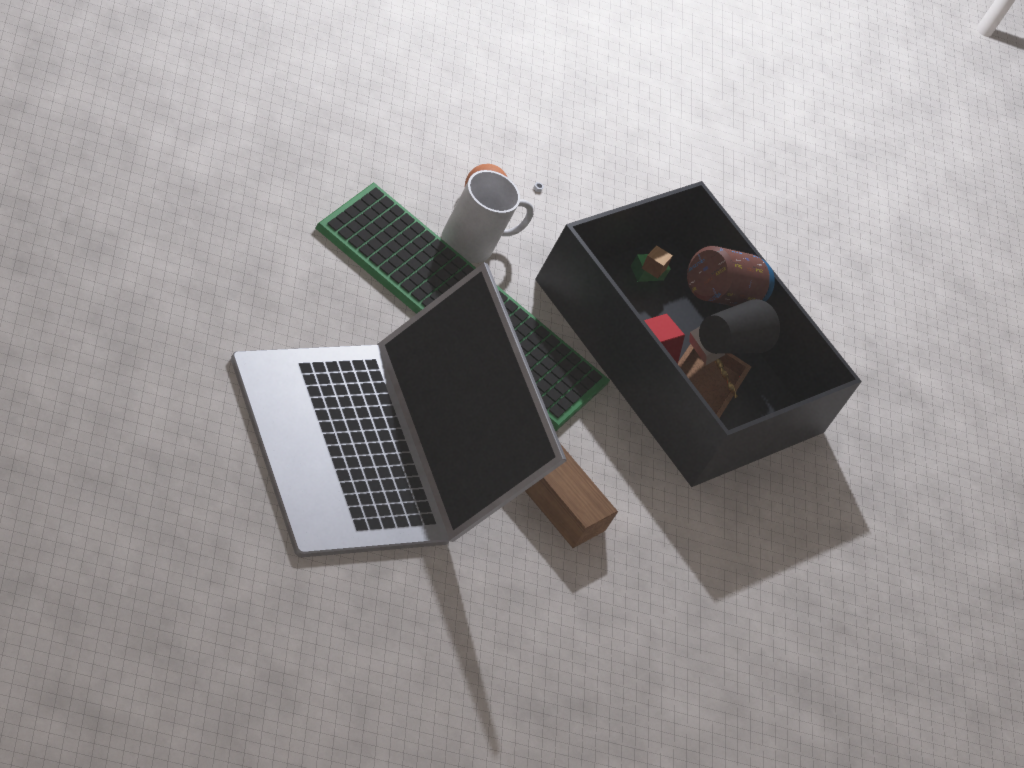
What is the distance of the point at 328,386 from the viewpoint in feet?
11.39

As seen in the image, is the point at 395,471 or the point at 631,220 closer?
the point at 395,471

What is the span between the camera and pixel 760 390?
3.77 meters

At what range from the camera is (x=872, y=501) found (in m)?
3.71

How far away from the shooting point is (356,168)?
3754mm

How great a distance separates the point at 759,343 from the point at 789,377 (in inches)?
6.00

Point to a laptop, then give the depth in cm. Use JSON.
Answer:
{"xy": [401, 427], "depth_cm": 347.5}

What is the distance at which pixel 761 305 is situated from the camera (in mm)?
3660

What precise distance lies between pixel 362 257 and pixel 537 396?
0.40 m

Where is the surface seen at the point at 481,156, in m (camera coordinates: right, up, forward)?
(-0.044, 0.328, 3.859)

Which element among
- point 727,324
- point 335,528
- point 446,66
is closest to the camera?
point 335,528

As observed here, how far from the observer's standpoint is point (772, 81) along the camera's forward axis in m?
4.20

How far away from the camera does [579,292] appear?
12.066 feet

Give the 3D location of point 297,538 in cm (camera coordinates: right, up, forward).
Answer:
(-26.5, -19.1, 330.5)

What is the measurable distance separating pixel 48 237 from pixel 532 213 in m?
0.68

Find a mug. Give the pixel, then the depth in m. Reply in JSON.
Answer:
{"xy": [484, 215], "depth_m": 3.648}

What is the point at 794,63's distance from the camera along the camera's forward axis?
4.25 m

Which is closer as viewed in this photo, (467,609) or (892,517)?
(467,609)

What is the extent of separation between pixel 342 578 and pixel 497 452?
0.26 m
